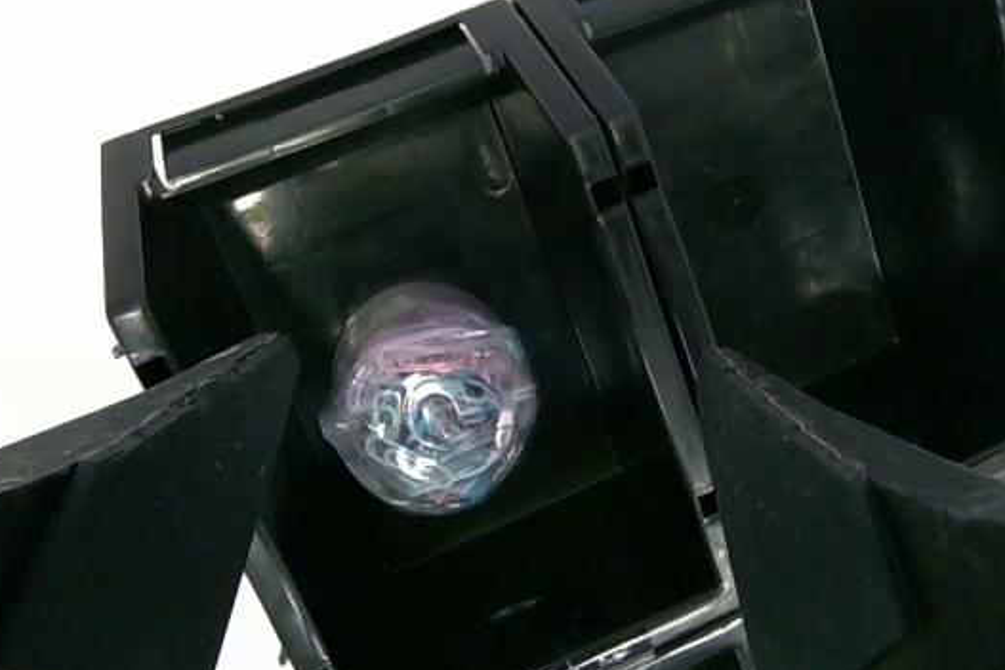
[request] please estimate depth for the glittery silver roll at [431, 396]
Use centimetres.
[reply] I'd say 21.1 cm.
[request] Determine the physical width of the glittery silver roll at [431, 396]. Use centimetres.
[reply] Roughly 6.1 cm.
